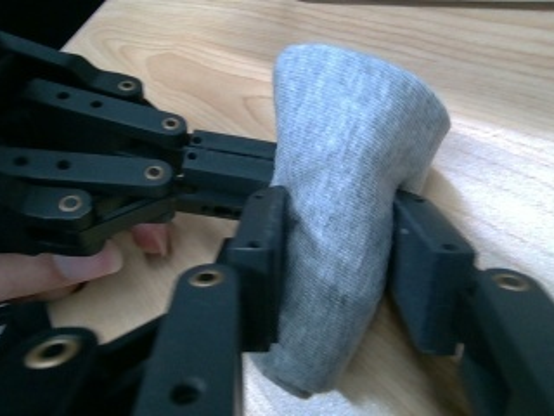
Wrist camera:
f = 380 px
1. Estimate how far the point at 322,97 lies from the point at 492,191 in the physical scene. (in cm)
Approximately 6 cm.
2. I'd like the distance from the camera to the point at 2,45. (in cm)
Roughly 13 cm.
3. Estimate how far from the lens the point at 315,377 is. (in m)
The camera is 0.08 m from the point at 315,377.
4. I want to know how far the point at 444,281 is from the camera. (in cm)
Somewhere near 7 cm.
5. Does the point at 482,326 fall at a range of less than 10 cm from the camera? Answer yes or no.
Yes
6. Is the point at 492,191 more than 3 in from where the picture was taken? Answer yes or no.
Yes
